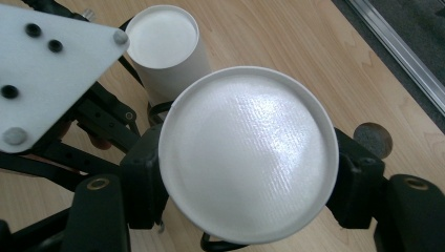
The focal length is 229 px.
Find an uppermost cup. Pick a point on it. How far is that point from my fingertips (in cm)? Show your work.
Where the fingertips would meet: pixel (240, 139), depth ~ 11.2 cm
Uppermost cup: pixel (250, 152), depth ~ 7.4 cm
Forward = object depth - fingertip depth = 7.4 - 11.2 = -3.8 cm
Right of the fingertips ~ 0.0 cm
Down from the fingertips ~ 0.2 cm
Distance = sqrt(forward**2 + right**2 + down**2) = sqrt((-3.8)**2 + 0.0**2 + 0.2**2) = 3.8 cm
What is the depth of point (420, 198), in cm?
5.8
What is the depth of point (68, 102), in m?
0.08
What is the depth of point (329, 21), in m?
0.34
